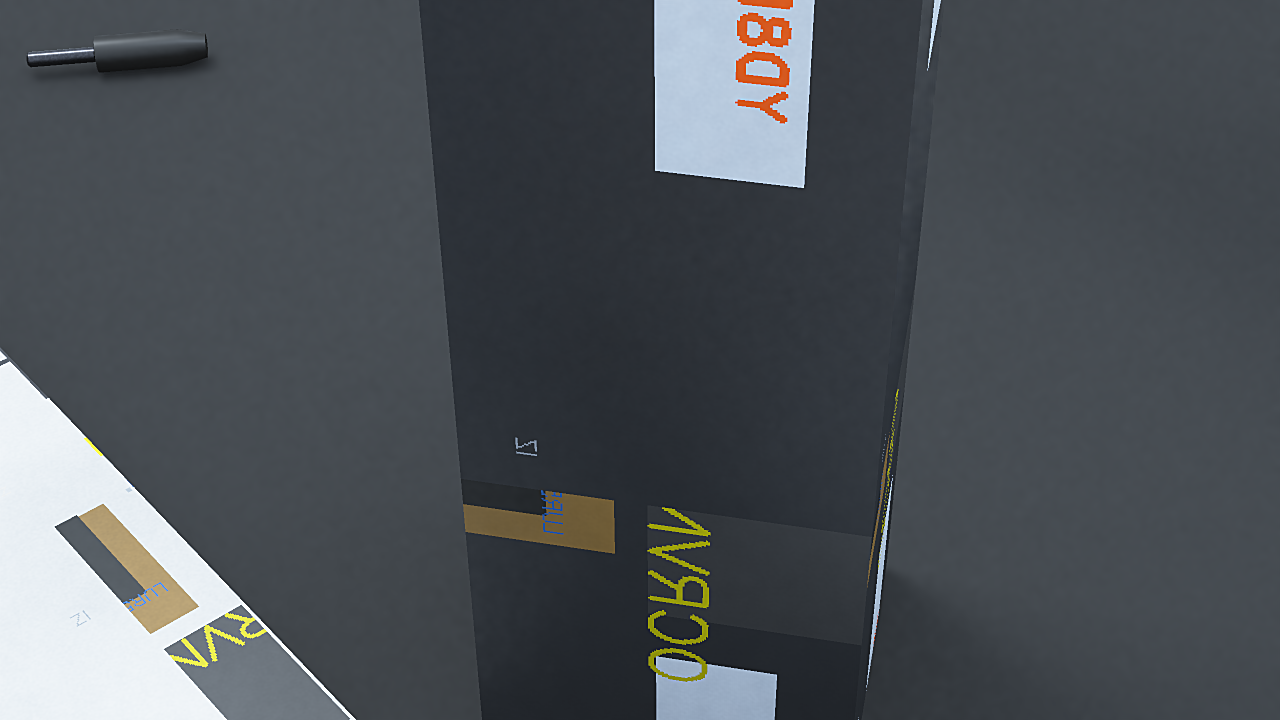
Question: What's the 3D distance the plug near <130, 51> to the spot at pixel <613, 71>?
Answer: 30.5 cm.

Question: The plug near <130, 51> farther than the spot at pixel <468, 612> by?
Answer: 13.8 cm.

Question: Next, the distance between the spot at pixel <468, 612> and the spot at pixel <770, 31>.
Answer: 17.7 cm.

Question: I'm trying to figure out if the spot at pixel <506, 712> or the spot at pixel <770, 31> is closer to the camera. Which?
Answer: The spot at pixel <770, 31>.

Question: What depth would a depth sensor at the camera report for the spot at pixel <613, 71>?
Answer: 27.8 cm.

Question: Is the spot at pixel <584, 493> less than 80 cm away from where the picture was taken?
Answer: Yes.

